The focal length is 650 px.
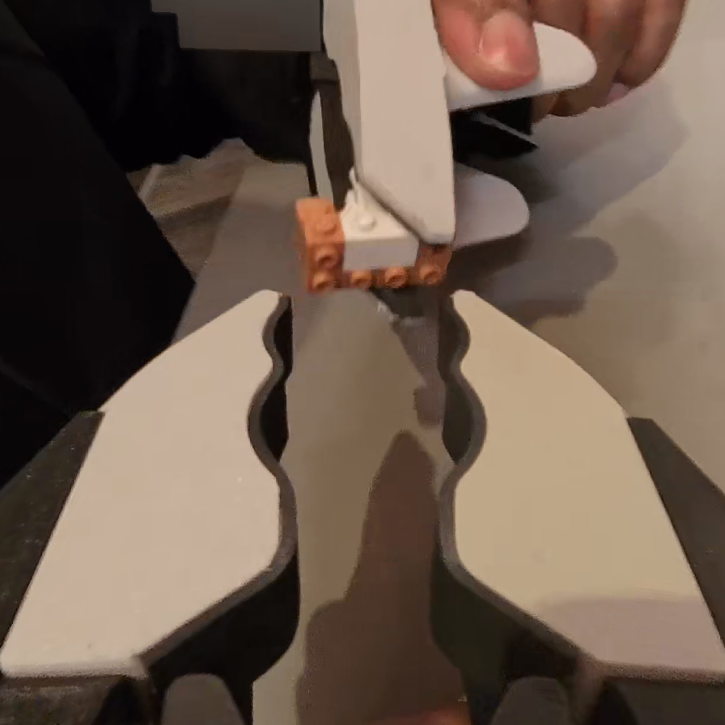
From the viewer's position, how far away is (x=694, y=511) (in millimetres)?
80

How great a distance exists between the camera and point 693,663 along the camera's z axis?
6.4 centimetres

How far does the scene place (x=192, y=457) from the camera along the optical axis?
0.283ft

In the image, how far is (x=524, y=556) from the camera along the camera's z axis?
0.074 m

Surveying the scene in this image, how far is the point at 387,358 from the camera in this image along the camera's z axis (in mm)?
246

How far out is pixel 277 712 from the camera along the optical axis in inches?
7.24
